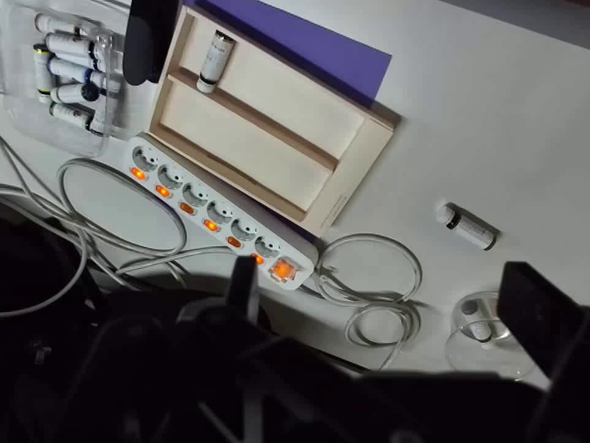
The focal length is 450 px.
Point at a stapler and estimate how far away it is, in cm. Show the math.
Location: (142, 47)
Edges: (125, 35), (169, 45)
Size in pixels = sqrt((169 - 125)^2 + (45 - 35)^2) = 45 px
Physical size ≈ 5.2 cm
Distance = focal length * physical size / size in pixels = 450 * 5.2 / 45 = 52.0 cm
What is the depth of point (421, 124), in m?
0.550
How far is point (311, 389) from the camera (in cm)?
8.3
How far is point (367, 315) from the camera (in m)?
0.722
